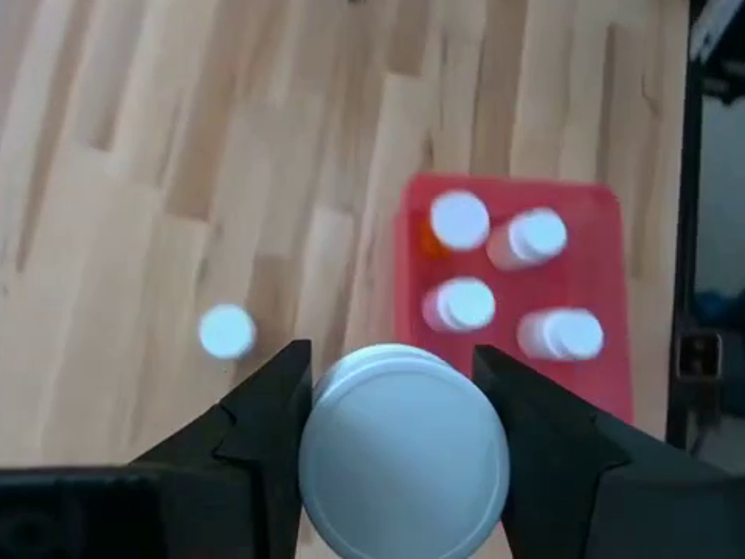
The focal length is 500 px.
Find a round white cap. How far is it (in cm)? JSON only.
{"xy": [460, 215], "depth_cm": 39.6}
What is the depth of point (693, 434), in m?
0.460
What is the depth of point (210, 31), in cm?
45.2
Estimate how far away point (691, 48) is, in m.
0.535
